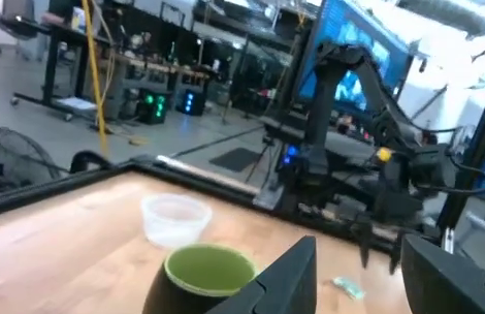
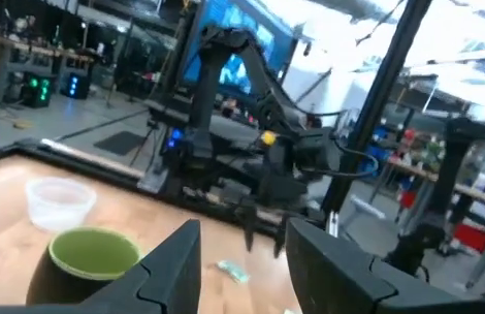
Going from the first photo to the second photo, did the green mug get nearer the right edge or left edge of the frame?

Left edge

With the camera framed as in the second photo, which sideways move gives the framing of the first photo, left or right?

Left

